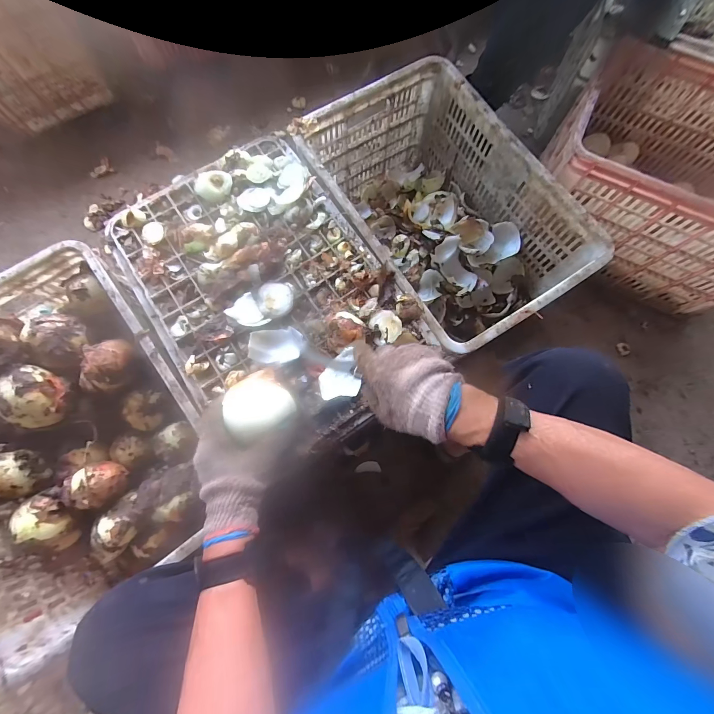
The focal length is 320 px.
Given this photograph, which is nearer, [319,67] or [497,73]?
[497,73]

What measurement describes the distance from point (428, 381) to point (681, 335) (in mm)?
906

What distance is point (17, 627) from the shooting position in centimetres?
42.3

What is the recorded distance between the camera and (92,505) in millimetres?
483

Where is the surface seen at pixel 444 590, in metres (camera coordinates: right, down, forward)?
(0.087, 0.232, 0.318)

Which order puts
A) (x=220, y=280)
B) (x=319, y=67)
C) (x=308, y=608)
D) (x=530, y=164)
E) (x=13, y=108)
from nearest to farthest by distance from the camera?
1. (x=308, y=608)
2. (x=220, y=280)
3. (x=530, y=164)
4. (x=13, y=108)
5. (x=319, y=67)

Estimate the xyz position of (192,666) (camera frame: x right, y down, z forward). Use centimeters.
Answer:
(-12.8, 24.2, 25.0)

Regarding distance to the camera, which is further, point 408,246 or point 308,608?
point 408,246

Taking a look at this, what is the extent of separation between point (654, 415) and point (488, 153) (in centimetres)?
70.4

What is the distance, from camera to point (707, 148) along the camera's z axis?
0.852 m

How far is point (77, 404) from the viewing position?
1.737ft

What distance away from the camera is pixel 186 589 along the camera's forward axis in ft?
1.197

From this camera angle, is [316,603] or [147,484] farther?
[147,484]

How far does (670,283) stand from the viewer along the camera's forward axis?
77.0 centimetres

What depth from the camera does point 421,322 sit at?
0.488 m

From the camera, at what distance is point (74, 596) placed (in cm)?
50.1

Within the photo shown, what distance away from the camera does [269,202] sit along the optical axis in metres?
0.535

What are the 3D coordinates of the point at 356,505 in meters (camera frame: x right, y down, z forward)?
(-0.002, 0.313, 0.674)

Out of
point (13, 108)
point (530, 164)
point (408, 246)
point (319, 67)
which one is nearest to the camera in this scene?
point (530, 164)

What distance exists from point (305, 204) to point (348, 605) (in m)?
0.568

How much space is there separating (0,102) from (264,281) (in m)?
0.945

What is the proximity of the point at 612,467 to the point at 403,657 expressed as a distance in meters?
0.201

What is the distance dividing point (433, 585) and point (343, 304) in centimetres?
36.9
